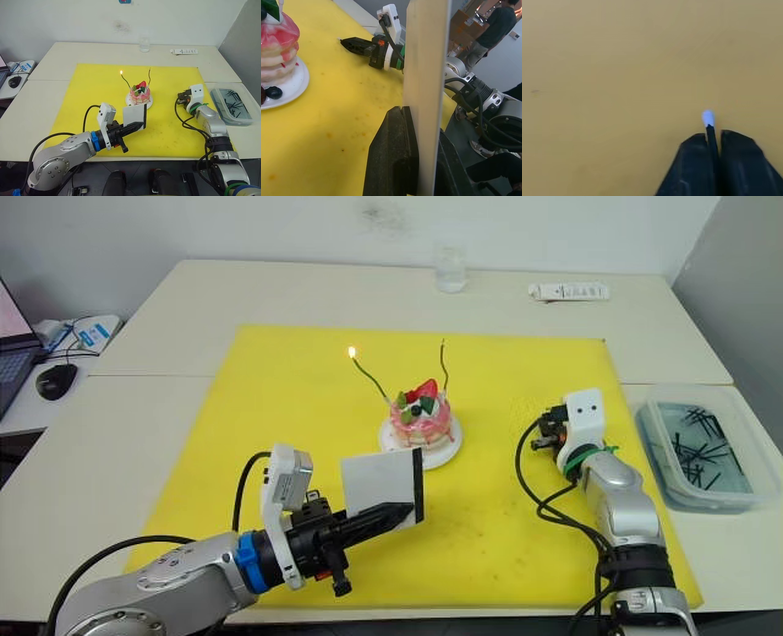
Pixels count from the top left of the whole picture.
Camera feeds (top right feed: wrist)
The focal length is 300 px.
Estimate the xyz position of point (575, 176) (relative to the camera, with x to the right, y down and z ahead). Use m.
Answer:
(-0.024, 0.025, 0.096)

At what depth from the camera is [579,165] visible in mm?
98

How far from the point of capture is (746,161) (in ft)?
0.24

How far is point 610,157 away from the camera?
0.324ft

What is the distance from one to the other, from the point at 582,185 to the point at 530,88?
0.172ft

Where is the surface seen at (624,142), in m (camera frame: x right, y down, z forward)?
(-0.009, 0.015, 0.102)

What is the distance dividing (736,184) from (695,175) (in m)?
0.01

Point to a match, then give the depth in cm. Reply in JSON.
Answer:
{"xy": [709, 120], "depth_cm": 10.4}

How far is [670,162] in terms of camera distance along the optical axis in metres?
0.09

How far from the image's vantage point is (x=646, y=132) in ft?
0.34

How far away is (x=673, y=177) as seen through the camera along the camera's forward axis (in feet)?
0.24

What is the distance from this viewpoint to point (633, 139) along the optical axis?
0.338ft

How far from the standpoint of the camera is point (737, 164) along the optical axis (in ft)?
0.24
